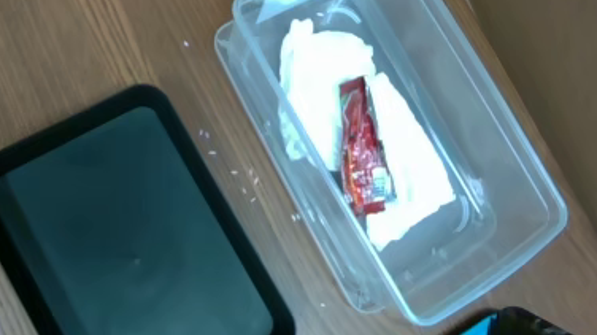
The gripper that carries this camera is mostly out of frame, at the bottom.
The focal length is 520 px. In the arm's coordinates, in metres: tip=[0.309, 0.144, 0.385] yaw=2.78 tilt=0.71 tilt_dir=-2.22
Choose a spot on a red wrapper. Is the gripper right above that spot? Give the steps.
Red wrapper: pixel (367, 186)
Spot straight below the gripper: (139, 273)
Offset right in the picture ≈ 0.210 m
Offset up in the picture ≈ 0.083 m
Picture right, in the arm's axes = (cos(yaw), sin(yaw)) = (cos(2.78), sin(2.78)) = (-0.935, 0.354)
Picture up, in the arm's axes = (-sin(yaw), cos(yaw)) = (-0.354, -0.935)
Move = offset right * picture right + offset up * picture up = 0.210 * (-0.935, 0.354) + 0.083 * (-0.354, -0.935) = (-0.226, -0.003) m
New position = tip + move = (0.309, 0.144) + (-0.226, -0.003) = (0.083, 0.141) m
Distance to move = sqrt((-0.226)^2 + (-0.003)^2) = 0.226 m
Lined up (within 0.02 m)? 0.226 >= 0.02, so no
